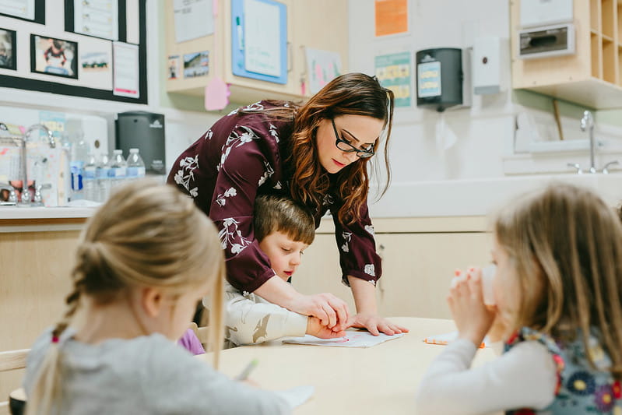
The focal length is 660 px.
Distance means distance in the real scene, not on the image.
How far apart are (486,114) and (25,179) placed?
2.19 meters

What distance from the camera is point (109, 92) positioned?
9.19 ft

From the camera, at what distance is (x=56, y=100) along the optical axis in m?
2.60

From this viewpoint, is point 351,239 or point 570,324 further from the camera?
point 351,239

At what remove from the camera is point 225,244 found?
129cm

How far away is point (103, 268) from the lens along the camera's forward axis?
61cm

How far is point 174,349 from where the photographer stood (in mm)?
607

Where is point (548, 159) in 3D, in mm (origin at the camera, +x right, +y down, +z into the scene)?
(1115, -227, 3088)

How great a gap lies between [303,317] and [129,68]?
198 centimetres

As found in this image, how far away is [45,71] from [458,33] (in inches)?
79.6

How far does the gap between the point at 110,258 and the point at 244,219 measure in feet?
2.38

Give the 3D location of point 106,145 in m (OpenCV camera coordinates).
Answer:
(-0.85, -0.26, 2.74)

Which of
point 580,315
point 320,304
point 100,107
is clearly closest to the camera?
point 580,315

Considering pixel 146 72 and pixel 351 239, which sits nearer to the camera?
pixel 351 239

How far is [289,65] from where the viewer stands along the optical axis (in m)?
3.19

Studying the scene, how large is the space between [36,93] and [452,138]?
2.01m

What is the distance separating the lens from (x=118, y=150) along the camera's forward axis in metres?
2.69

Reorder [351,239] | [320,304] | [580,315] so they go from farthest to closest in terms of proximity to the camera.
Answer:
[351,239]
[320,304]
[580,315]

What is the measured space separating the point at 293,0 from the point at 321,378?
261cm

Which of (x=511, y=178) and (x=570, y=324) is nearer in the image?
(x=570, y=324)

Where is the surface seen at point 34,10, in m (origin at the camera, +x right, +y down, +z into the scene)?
(-1.06, -0.76, 2.53)

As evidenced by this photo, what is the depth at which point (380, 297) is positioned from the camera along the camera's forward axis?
9.03 feet

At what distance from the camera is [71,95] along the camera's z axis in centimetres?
266
